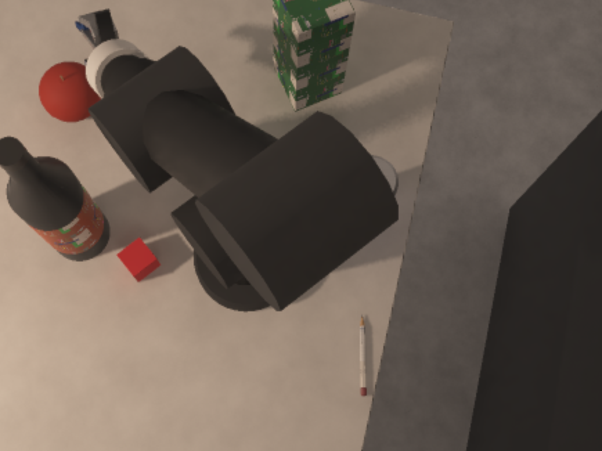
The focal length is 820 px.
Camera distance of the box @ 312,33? 36.5 in
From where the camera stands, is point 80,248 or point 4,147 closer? Point 4,147
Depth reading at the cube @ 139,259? 40.3 in
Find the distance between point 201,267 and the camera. 40.3 in
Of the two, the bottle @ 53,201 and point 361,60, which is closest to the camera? The bottle @ 53,201
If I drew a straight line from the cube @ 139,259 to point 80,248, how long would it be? 2.8 in
